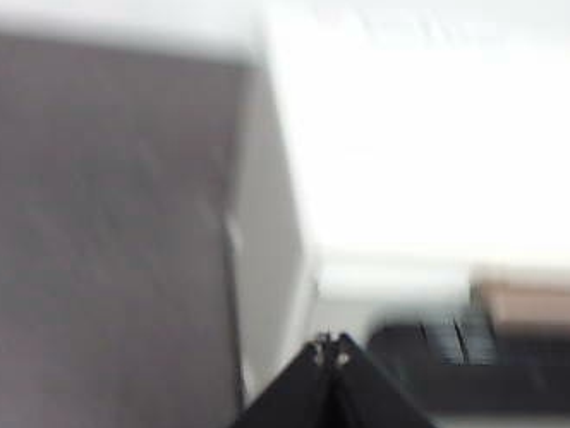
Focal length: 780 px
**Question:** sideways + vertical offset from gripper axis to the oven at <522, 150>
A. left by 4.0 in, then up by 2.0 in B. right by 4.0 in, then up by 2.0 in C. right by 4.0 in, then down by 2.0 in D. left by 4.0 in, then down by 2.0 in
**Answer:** C

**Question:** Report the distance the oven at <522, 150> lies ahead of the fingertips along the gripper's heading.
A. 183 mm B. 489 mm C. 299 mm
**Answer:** C

